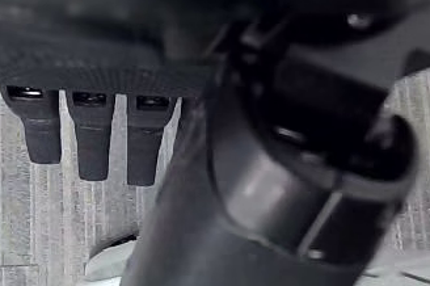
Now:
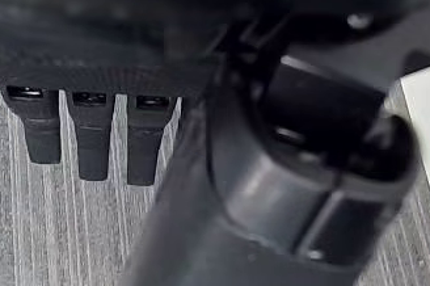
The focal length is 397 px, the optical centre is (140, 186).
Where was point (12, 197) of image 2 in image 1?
hidden
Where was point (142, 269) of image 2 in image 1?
on the gripper
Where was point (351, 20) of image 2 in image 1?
on the gripper
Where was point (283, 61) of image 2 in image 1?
on the gripper
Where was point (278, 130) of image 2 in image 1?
on the gripper
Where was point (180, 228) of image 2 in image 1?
on the gripper
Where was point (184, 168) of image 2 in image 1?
on the gripper
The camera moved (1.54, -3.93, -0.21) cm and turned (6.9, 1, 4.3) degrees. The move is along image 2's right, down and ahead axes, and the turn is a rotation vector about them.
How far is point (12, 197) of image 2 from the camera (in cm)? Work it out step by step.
Same point in image 1: hidden, so can't triangulate
Depth by eye ~ 66.7 cm
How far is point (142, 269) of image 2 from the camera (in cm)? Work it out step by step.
Same point in image 1: it moves with the camera, so can't triangulate
Depth by eye ~ 7.1 cm
